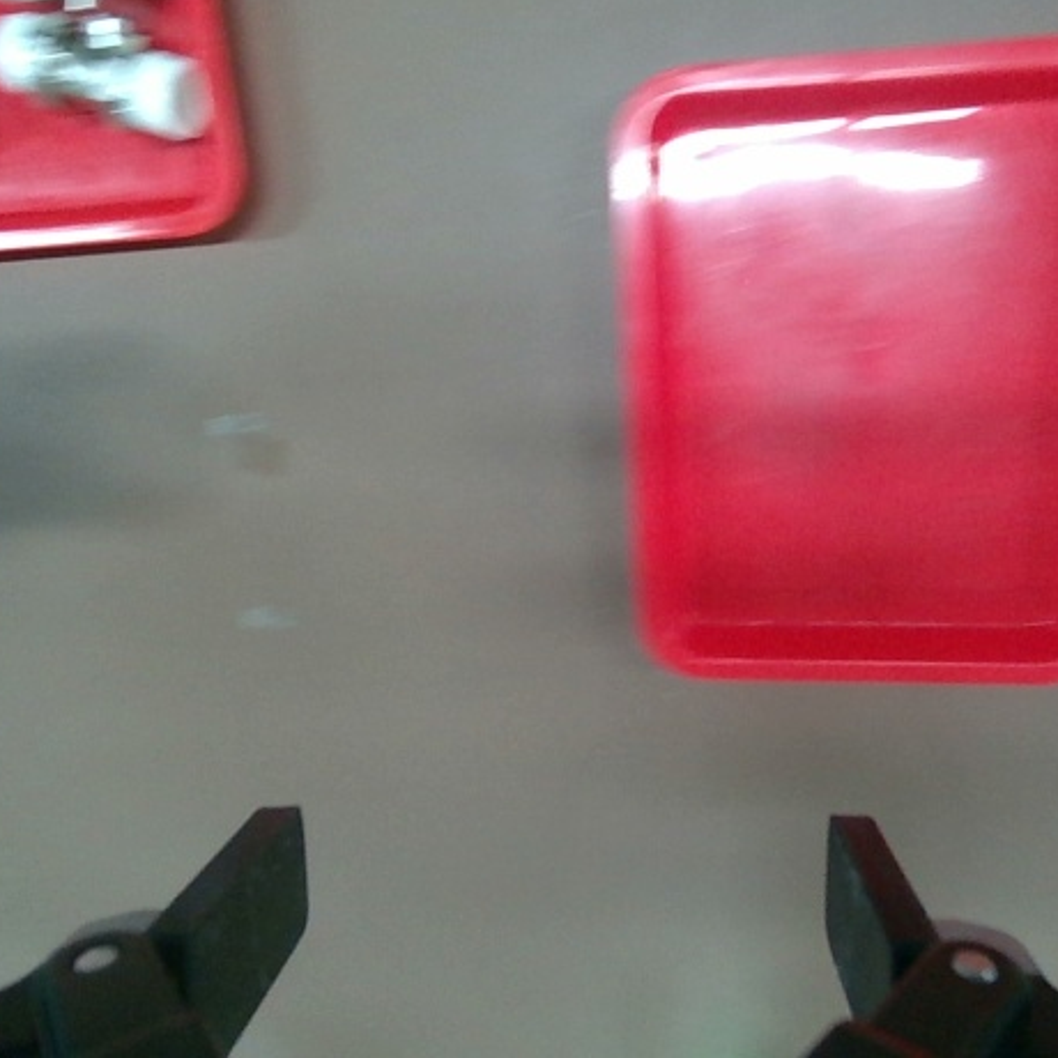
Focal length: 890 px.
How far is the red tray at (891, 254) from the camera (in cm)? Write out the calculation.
Physical span ≈ 32.9 cm
Edge pixels: (893, 54), (893, 679)
Span in the image = 679 - 54 = 625 px
Distance = focal length × physical span / span in the image = 890 × 32.9 / 625 = 46.8 cm
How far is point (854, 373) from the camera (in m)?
0.496
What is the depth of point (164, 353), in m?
0.555
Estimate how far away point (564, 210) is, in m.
0.496
